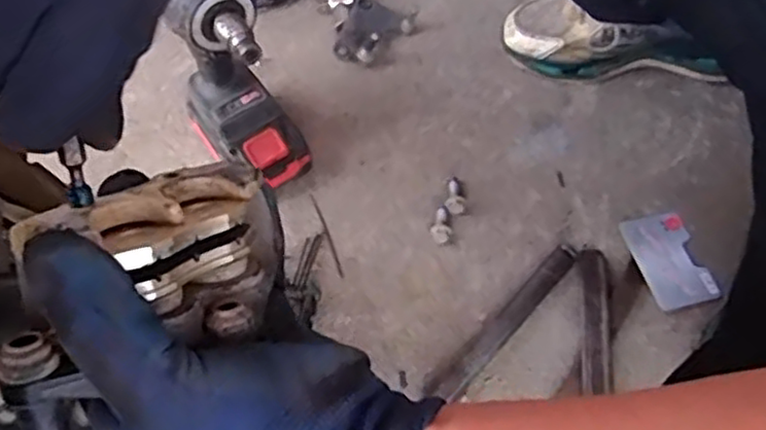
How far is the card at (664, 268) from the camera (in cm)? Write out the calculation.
Edges: (646, 216), (694, 305)
True span ≈ 9.1 cm
Span in pixels = sqrt((694 - 646)^2 + (305 - 216)^2) = 101 px
Focal length ≈ 700 px
Distance from the camera = focal length * true span / span in pixels = 700 * 9.1 / 101 = 63.1 cm
